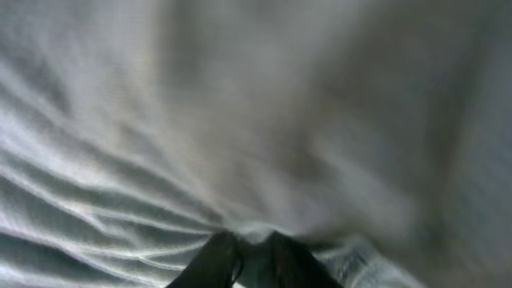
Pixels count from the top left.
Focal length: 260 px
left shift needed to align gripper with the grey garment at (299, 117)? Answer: Nope
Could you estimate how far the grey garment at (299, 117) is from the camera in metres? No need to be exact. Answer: 0.07 m
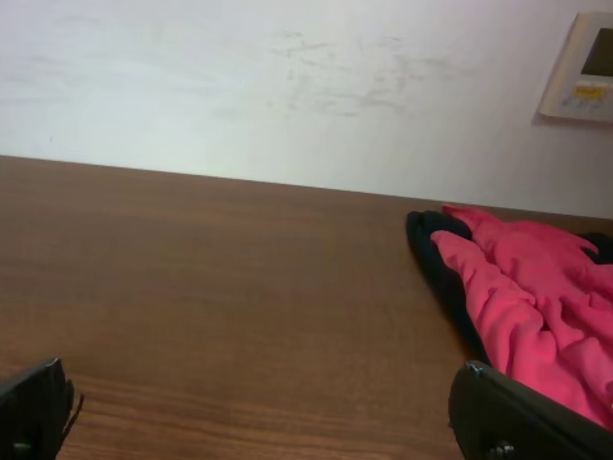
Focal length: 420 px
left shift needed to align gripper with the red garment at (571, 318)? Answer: Nope
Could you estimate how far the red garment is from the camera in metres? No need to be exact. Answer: 0.35 m
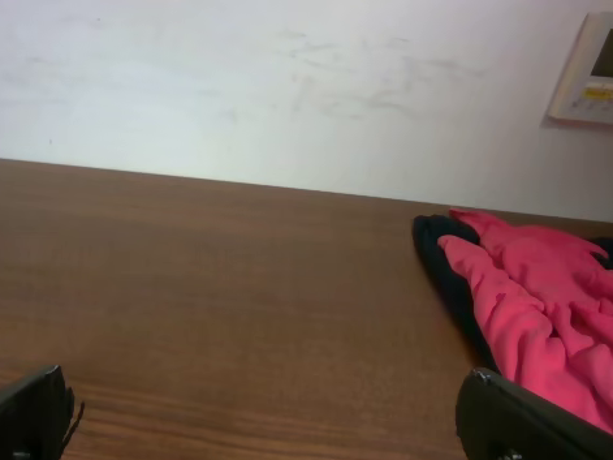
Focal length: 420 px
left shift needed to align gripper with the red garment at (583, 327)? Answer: Nope
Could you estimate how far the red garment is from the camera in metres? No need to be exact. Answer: 0.34 m
